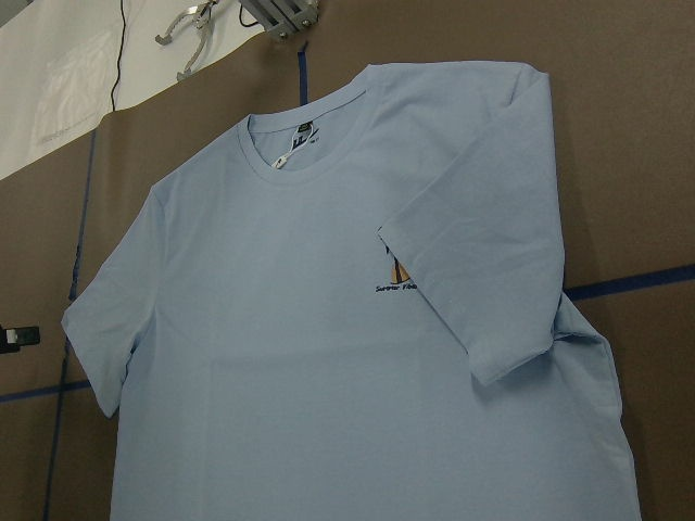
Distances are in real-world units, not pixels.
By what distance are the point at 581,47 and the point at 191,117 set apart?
1.555 feet

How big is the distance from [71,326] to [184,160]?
0.886 feet

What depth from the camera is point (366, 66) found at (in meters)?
0.535

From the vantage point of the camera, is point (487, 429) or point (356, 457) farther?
point (356, 457)

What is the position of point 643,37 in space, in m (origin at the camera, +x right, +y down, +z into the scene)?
(0.233, -0.176, 0.396)

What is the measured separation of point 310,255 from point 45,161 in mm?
603

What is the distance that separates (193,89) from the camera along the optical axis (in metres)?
0.683

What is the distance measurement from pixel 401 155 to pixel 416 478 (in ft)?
0.935

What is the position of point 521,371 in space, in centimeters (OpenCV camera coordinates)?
(12.9, 8.4, 37.5)

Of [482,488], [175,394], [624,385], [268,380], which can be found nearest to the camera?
[624,385]

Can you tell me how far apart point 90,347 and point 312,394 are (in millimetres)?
345

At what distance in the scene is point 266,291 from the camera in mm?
519

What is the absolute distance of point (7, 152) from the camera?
3.811 feet

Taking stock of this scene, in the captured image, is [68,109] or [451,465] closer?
[451,465]

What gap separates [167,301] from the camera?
59.2 centimetres

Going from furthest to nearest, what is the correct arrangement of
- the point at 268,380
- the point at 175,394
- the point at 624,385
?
the point at 175,394, the point at 268,380, the point at 624,385

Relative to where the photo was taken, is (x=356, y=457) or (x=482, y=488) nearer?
(x=482, y=488)

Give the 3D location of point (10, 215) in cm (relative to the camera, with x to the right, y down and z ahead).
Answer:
(-57.8, -7.4, 85.5)

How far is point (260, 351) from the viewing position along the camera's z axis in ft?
1.650

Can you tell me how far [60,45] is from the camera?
1.182 metres

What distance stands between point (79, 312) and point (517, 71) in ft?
1.988

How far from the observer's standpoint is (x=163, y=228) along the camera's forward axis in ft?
2.078

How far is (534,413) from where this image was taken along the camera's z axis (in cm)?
36.2
